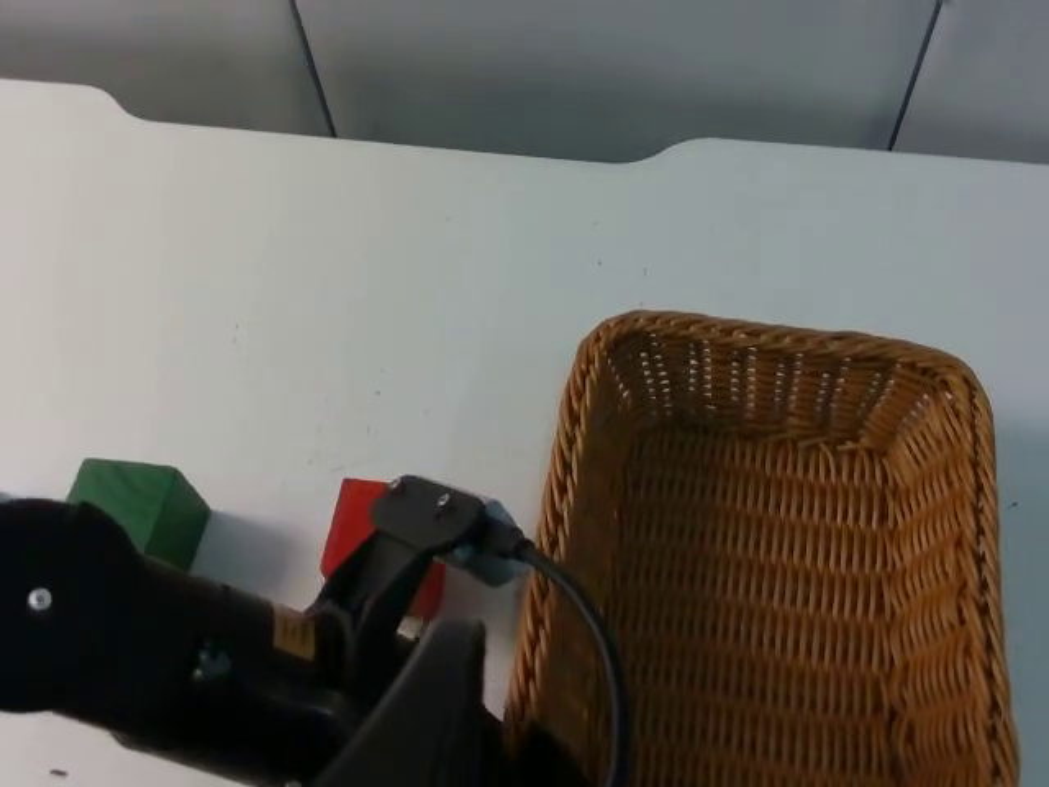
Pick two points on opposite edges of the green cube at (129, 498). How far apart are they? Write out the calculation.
Real size: about 6.8 cm
Opposite edges: (76, 476), (204, 530)
Size in pixels = sqrt((204 - 76)^2 + (530 - 476)^2) = 139 px
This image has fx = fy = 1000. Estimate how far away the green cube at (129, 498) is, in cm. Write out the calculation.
Distance from the camera = focal length * real size / size in pixels = 1000 * 6.8 / 139 = 48.9 cm
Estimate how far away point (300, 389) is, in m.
0.579
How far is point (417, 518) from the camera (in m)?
0.388
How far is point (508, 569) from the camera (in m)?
0.434
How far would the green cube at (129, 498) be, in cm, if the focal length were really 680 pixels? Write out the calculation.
Distance from the camera = focal length * real size / size in pixels = 680 * 6.8 / 139 = 33.3 cm
